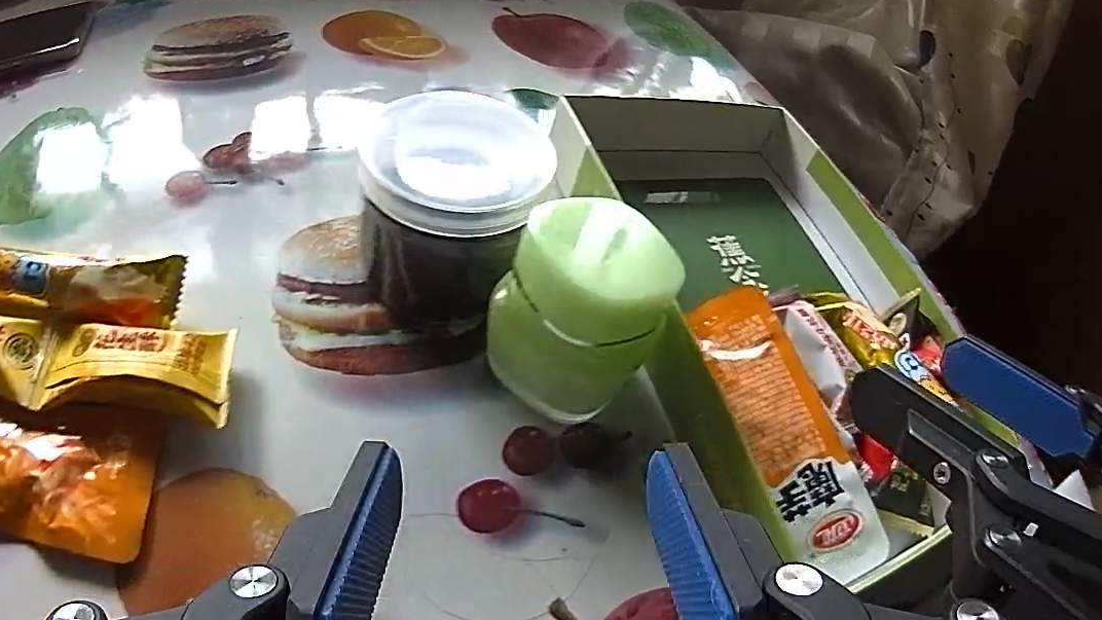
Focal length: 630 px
<question>I'm trying to figure out the layout here. Is the phone on the left or the right of the green jar in the photo? Format: JSON</question>
<answer>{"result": "left"}</answer>
<question>Using the green jar as the baseline, is the phone closer to the camera or farther from it? Format: JSON</question>
<answer>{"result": "farther"}</answer>
<question>Is the green jar too wide for the fingers, given they open to 0.03 m? Format: JSON</question>
<answer>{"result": true}</answer>
<question>Vertical direction only, in the image: which way is the green jar from the phone, up or down? Format: JSON</question>
<answer>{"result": "down"}</answer>
